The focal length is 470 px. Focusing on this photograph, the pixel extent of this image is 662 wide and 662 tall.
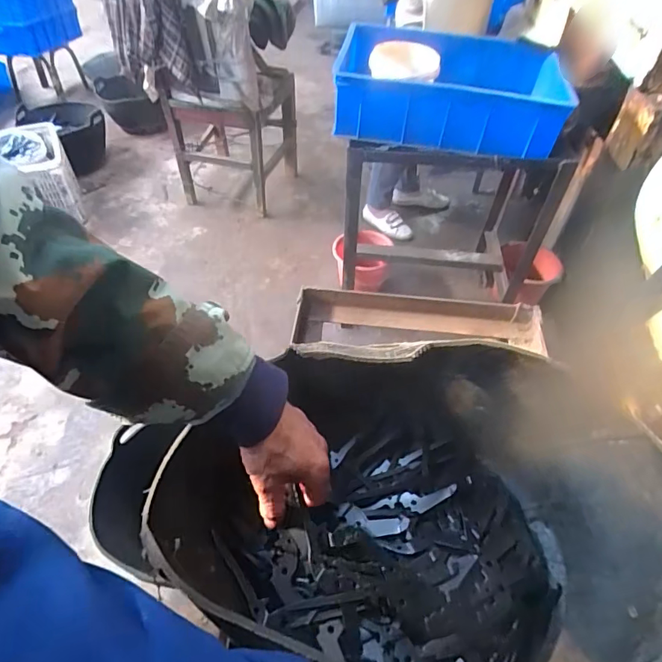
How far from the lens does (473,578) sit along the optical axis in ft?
1.452

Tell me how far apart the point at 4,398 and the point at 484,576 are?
1.509m

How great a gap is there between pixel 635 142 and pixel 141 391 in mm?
1388

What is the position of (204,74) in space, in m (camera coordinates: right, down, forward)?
(-0.429, -0.868, 1.597)

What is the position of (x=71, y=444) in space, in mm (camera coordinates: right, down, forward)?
(-735, 321, 1333)

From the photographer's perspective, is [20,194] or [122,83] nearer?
[20,194]

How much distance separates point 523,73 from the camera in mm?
1235

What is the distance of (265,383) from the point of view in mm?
429

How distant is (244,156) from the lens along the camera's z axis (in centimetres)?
243.4

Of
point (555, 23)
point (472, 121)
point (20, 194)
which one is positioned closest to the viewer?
point (20, 194)

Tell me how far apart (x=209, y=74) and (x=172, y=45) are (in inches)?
5.67

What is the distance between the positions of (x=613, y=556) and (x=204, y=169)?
241.3 cm

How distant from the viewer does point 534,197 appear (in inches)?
67.21

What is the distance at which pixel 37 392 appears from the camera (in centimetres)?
144.9

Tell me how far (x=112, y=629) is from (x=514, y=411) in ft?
1.395

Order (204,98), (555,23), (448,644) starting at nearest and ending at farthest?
(448,644) → (555,23) → (204,98)

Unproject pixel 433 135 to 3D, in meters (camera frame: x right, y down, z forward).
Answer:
(0.234, -0.450, 1.082)

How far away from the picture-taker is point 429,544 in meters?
0.460

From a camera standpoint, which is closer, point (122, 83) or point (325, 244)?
point (325, 244)

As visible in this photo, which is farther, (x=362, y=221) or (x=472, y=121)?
(x=362, y=221)

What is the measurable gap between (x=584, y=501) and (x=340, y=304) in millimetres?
429

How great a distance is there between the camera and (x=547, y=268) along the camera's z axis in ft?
5.551

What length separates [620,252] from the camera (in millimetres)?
1477
